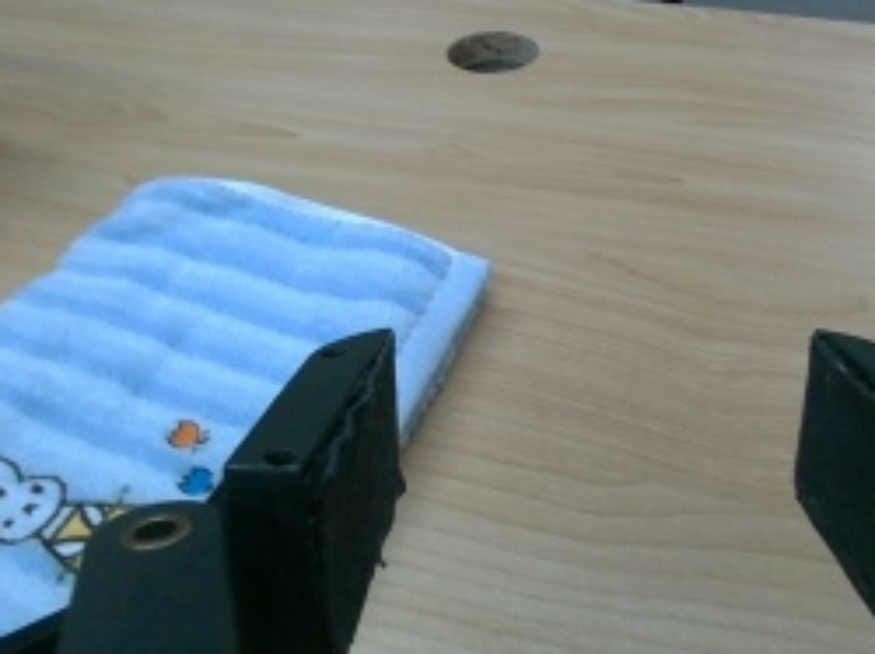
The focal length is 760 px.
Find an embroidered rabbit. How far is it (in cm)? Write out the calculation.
Pixel: (26, 512)
Edges: (22, 539), (48, 478)
Apparent span = sqrt((48 - 22)**2 + (539 - 478)**2) = 66 px
Actual span ~ 1.6 cm
Depth = focal length * actual span / apparent span = 760 * 1.6 / 66 = 18.4 cm
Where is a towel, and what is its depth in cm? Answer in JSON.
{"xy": [75, 414], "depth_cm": 21.1}
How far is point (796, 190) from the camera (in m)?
0.312
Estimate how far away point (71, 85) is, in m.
0.389
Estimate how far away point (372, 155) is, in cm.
33.6
